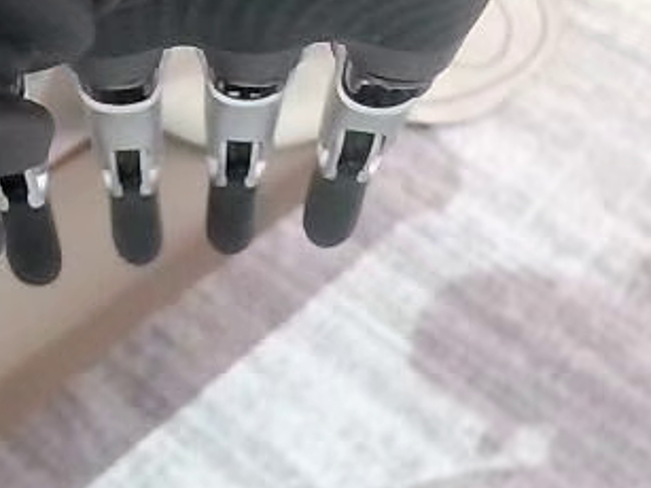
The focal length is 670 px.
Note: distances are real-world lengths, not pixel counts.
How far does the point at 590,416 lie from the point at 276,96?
0.54 metres

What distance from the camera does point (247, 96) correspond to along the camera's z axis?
15.2cm

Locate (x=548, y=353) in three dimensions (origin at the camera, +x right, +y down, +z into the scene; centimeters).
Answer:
(19.1, 10.0, 64.5)

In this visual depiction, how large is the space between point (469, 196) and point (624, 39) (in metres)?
0.33

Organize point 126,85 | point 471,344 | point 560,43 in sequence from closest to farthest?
point 126,85 → point 471,344 → point 560,43

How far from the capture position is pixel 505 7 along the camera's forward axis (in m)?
0.92

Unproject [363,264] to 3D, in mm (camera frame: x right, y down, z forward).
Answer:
(34, 20, 654)

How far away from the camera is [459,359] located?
2.028 feet

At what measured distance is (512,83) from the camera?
0.84m

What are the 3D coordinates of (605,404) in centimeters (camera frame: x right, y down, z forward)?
(23.3, 14.0, 62.8)

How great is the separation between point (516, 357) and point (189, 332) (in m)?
0.29

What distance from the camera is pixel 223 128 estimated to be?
16.2cm

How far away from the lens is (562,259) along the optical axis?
0.71m

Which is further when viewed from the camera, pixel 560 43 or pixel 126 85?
pixel 560 43

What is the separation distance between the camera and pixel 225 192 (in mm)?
177

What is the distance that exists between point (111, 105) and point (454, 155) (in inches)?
25.08

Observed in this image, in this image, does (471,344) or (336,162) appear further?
(471,344)

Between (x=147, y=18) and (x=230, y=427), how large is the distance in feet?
1.50

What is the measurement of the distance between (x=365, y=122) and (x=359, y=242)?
0.52 metres

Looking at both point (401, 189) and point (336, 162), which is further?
point (401, 189)

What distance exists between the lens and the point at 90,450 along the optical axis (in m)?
0.48

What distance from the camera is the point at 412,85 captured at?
136 mm

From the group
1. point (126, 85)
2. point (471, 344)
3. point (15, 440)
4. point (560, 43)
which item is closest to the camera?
point (126, 85)
